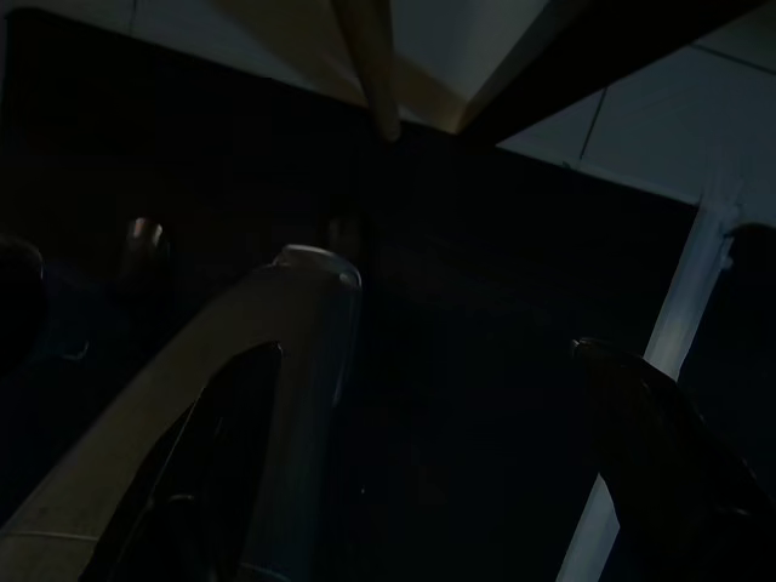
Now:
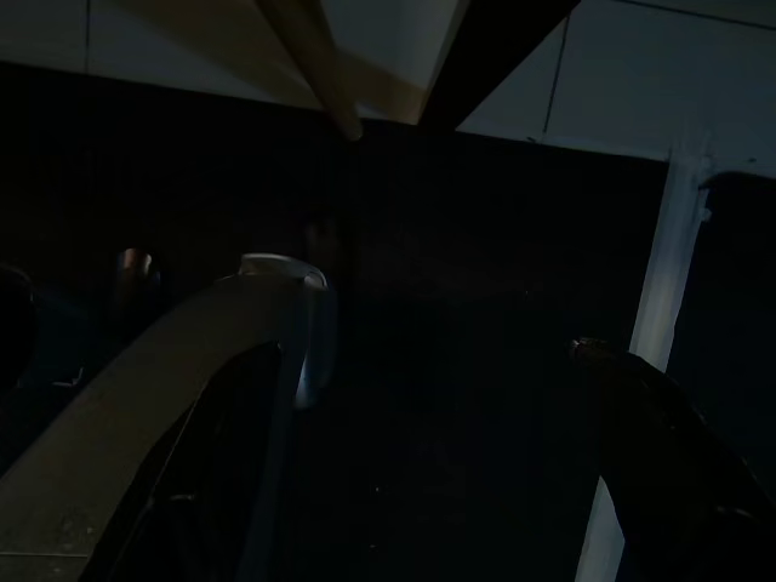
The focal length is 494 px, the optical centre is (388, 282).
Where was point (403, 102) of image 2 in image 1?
[445, 110]
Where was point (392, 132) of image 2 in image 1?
[429, 139]
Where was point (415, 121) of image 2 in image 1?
[454, 131]
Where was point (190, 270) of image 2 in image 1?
[207, 249]
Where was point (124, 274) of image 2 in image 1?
[133, 243]
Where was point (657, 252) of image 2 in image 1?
[674, 294]
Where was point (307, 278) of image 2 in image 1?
[342, 275]
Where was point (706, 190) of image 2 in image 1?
[731, 239]
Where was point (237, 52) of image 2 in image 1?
[285, 36]
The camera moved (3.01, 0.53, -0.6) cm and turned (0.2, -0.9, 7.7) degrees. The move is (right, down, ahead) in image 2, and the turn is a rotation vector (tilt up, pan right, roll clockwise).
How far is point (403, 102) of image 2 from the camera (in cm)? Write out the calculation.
In image 1: (445, 110)
Lens distortion: small
Corrected for the turn = (445, 110) rotated by (-0.2, 0.9, -7.7) degrees = (429, 105)
Shift in x = 429 − 403 = 26 px
Pixels from centre = 429 − 388 = 41 px
Depth = (focal length × move right − pixels from centre × move ahead) ÷ shift = (494 × 3.01 − 41 × (-0.6)) ÷ 26 = (1486.94 − (-24.6)) ÷ 26 = 1511.54 ÷ 26 = 58.1 cm
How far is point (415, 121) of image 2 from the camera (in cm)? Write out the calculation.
In image 1: (454, 131)
Lens distortion: small
Corrected for the turn = (454, 131) rotated by (-0.2, 0.9, -7.7) degrees = (441, 125)
Shift in x = 441 − 415 = 26 px
Pixels from centre = 441 − 388 = 53 px
Depth = (focal length × move right − pixels from centre × move ahead) ÷ shift = (494 × 3.01 − 53 × (-0.6)) ÷ 26 = (1486.94 − (-31.8)) ÷ 26 = 1518.74 ÷ 26 = 58.4 cm
